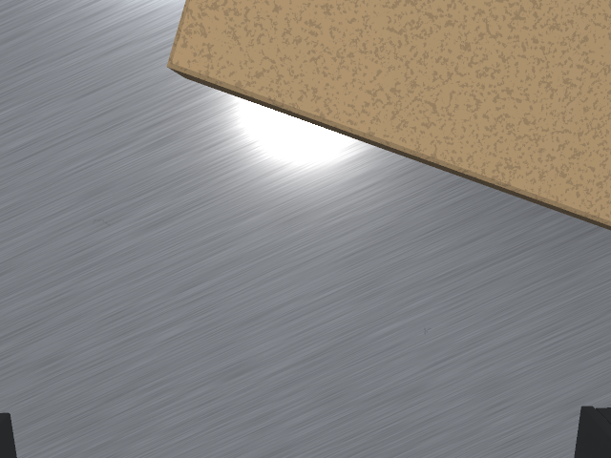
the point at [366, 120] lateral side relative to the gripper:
right
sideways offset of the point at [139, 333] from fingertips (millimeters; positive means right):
-36
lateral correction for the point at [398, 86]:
right
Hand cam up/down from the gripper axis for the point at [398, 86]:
up
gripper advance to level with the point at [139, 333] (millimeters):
35
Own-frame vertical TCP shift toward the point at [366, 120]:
up
